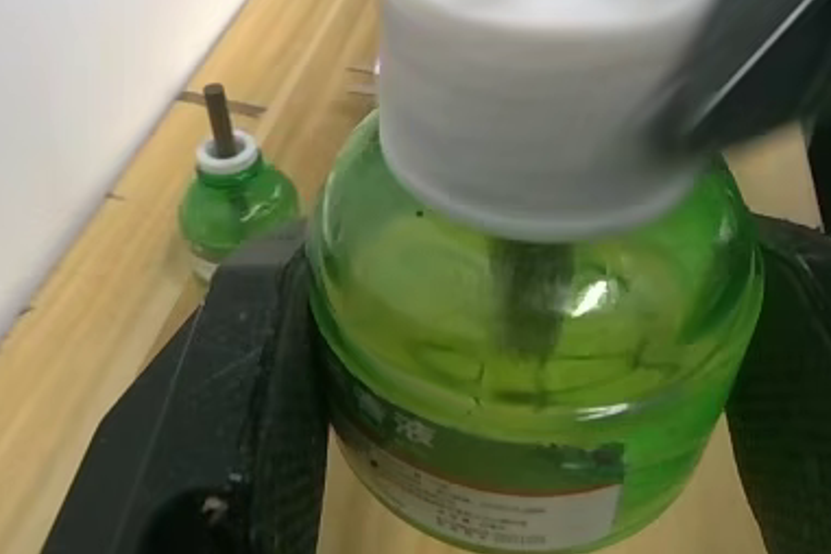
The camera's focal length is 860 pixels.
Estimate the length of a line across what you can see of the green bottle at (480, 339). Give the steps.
Physical span ≈ 3.6 cm
Edge pixels: (315, 315), (736, 376)
Apparent span = sqrt((736 - 315)^2 + (376 - 315)^2) = 425 px
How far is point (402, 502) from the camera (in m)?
0.077
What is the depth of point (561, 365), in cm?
6.5
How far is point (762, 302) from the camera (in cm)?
7.5
